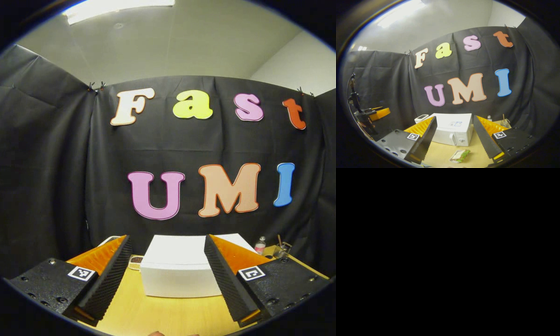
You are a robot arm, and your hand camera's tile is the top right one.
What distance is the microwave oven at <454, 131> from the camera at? Around 38.1 cm
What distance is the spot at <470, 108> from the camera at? Around 72.8 cm
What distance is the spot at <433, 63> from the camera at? Around 89.0 cm
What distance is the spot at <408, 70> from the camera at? Around 108.8 cm
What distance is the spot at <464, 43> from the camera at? Around 71.9 cm
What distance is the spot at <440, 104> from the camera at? Around 87.2 cm
